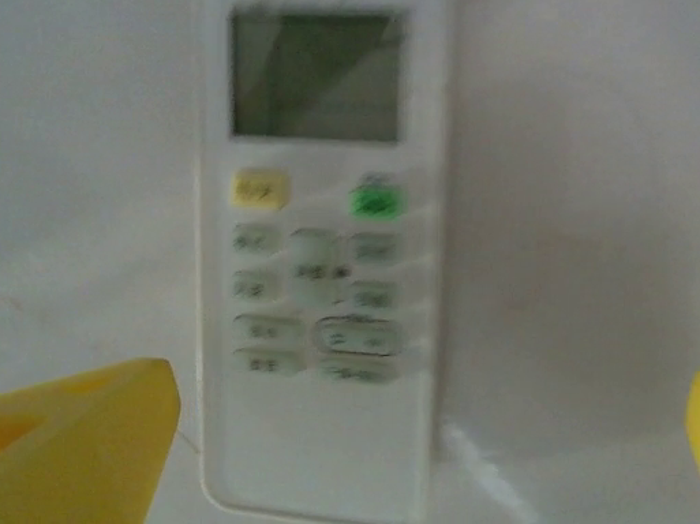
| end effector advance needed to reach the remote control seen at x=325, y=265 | 1.2 inches |
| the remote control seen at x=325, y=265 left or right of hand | Left |
